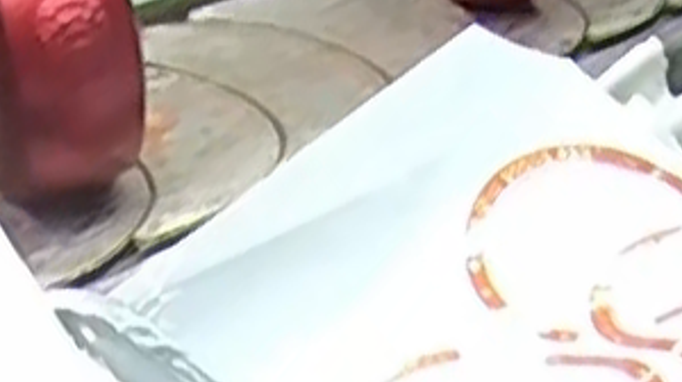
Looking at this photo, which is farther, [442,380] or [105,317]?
[442,380]

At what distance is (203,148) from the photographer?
2.289 ft

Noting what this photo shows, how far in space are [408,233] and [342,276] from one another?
1.76 inches

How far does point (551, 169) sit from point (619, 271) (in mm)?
69

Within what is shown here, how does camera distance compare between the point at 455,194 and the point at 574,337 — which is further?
the point at 455,194

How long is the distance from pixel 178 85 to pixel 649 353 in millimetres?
312

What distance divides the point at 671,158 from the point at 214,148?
0.232 m

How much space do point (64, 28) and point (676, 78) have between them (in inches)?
14.83

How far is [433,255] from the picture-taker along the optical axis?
24.84 inches

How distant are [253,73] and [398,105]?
4.38 inches

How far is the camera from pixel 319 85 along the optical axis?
2.476 ft

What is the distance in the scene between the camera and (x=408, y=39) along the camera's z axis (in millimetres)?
830

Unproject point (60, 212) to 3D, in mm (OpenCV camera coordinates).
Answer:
(-127, 9, 658)

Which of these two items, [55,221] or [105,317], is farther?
[55,221]

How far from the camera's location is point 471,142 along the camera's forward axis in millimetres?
689

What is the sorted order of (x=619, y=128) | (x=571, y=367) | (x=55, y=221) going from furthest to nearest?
(x=619, y=128) → (x=55, y=221) → (x=571, y=367)

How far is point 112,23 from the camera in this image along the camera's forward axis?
23.21 inches

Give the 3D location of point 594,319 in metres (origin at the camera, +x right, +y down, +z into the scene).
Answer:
(0.109, 0.056, 0.610)

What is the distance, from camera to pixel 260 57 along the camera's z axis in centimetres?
78.7

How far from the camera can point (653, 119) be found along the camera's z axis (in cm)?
73.7

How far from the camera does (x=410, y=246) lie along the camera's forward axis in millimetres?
625

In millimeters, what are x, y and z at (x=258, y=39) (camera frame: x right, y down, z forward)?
(-47, -85, 804)

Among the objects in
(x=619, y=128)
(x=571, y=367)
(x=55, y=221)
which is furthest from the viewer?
(x=619, y=128)
